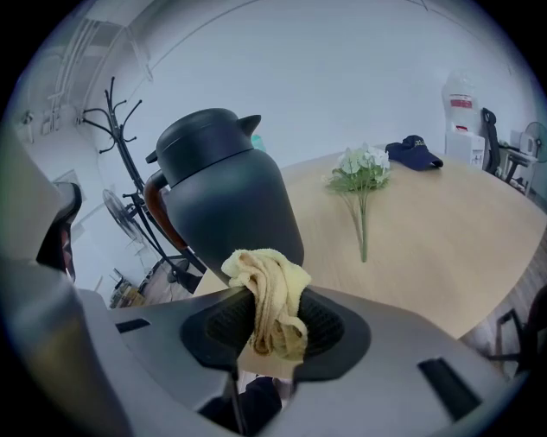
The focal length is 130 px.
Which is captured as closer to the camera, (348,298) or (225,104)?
(348,298)

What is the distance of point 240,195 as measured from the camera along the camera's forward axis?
0.321 feet

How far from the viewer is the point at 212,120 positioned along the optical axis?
0.274ft

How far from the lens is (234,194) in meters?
0.10

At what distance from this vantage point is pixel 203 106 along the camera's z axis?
77.0cm

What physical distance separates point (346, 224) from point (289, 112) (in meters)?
0.92

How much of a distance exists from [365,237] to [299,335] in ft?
0.59

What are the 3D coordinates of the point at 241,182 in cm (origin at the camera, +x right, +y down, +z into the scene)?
(-2.4, -2.7, 9.7)

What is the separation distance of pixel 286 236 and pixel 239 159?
0.09m

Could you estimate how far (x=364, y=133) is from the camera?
2.484 feet

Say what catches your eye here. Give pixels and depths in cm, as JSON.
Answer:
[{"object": "bunched pale-yellow cloth", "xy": [271, 294], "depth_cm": 9.1}]

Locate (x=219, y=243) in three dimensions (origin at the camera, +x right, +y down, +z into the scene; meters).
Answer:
(-0.046, 0.022, 0.106)

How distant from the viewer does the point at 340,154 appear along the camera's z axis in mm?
795

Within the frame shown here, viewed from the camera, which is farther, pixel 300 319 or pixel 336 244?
pixel 336 244

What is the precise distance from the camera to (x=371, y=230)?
0.20m

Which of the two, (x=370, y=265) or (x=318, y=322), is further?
(x=370, y=265)

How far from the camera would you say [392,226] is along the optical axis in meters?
0.18
